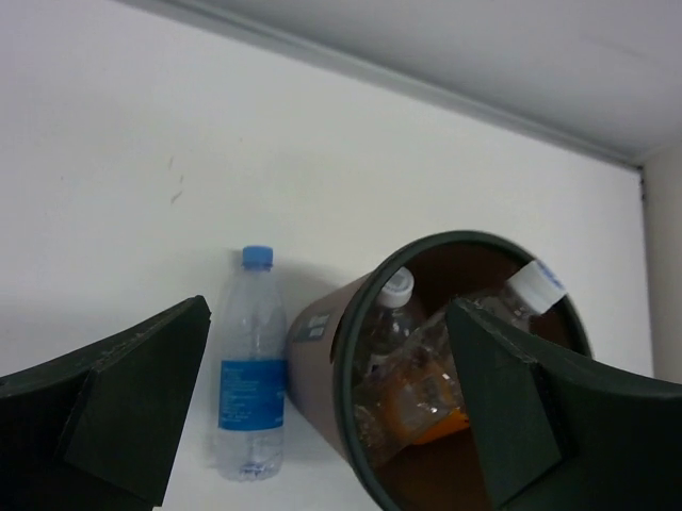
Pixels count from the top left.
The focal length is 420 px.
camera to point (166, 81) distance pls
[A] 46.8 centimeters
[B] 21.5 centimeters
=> A
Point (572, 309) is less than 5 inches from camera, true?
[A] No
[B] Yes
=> A
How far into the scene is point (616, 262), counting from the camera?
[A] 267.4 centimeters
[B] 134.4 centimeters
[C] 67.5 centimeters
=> C
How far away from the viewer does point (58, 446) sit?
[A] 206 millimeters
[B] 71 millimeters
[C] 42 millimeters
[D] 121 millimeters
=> B
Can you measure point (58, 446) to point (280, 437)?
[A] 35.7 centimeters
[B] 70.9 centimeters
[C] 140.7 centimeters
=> A
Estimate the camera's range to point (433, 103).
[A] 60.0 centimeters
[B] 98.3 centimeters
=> A
